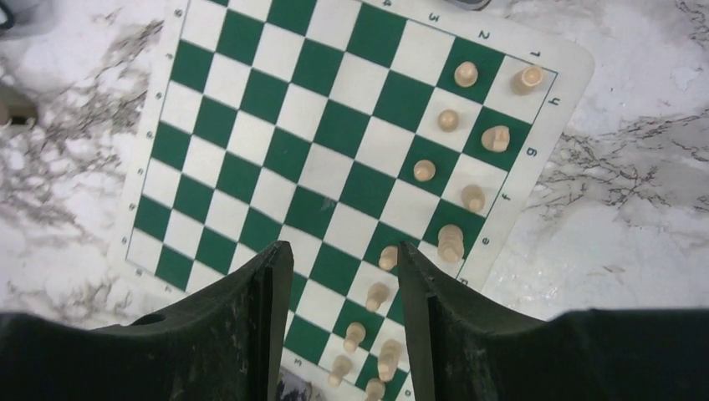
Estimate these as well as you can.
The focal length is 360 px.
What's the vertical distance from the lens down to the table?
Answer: 11.2 in
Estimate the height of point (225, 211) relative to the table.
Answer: 0.0 in
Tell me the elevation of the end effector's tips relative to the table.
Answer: 5.7 in
